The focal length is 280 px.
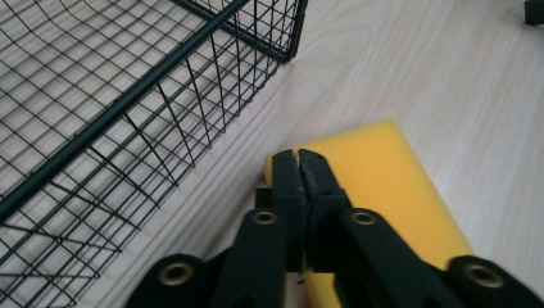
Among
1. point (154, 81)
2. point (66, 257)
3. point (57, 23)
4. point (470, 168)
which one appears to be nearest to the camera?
point (154, 81)

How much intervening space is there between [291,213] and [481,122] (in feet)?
0.551

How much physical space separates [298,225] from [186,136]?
0.099 meters

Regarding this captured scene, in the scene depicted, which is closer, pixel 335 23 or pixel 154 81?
pixel 154 81

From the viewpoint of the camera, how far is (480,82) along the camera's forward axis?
7.53 inches

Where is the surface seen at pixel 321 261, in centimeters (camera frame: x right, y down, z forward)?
(1.4, 3.0, 7.9)

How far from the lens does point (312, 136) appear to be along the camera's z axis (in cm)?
16.6

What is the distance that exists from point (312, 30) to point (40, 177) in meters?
0.185

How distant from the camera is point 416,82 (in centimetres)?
18.7

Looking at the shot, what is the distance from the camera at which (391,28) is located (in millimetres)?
206

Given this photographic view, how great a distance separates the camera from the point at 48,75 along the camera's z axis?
0.556 feet

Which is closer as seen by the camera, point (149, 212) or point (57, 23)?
point (149, 212)

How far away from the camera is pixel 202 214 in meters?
0.143

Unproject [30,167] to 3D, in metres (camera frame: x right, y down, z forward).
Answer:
(-0.128, 0.007, 0.146)

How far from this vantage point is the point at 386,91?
0.183 metres

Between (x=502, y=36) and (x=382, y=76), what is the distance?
0.361 ft

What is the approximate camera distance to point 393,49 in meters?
0.198
